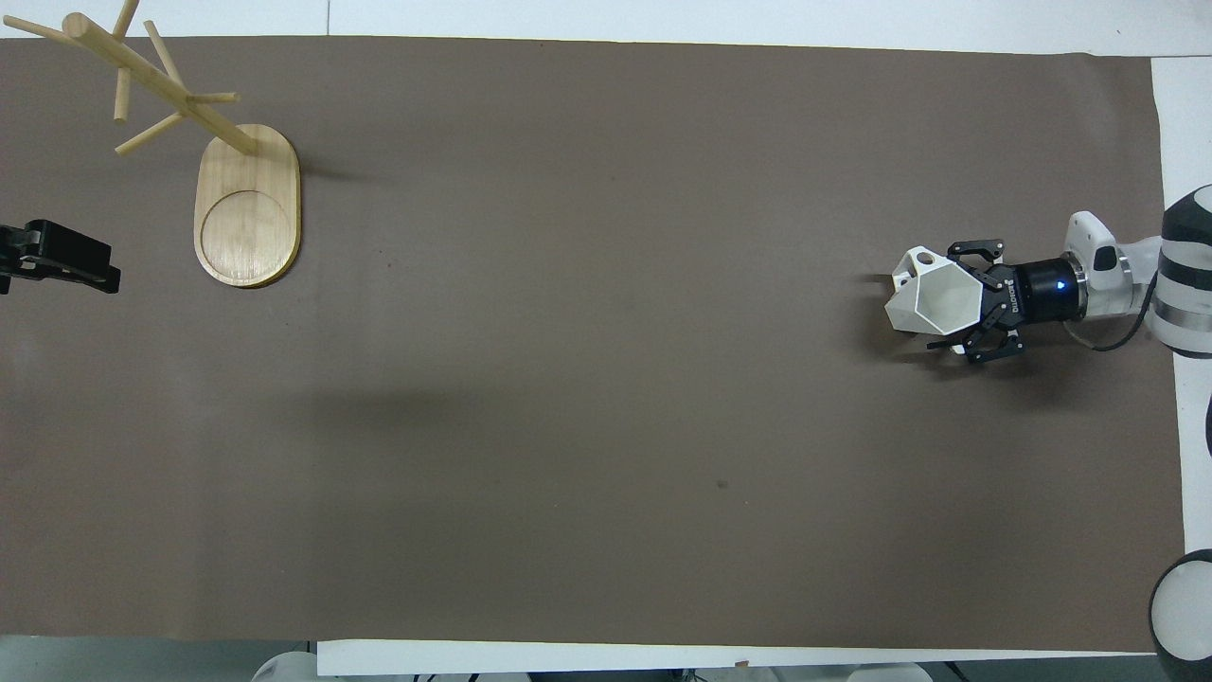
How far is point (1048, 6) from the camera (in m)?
0.896
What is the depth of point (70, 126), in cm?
88.2
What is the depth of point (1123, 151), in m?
0.880
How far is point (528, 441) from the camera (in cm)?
84.2
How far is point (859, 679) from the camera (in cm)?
90.6
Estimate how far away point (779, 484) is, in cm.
83.9
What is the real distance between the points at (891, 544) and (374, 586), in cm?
66.5
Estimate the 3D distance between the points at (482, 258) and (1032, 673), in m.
1.661
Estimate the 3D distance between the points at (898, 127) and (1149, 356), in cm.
44.7
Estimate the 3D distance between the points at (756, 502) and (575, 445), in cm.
24.6
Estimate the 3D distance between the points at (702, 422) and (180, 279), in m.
0.712
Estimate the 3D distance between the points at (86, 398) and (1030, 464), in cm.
123.7
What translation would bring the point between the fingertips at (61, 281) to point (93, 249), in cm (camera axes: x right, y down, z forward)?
6.9, -1.9, -5.3
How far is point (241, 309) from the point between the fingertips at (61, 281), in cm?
30.9
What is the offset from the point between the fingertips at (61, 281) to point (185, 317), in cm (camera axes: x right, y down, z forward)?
-9.8, 1.9, 30.8
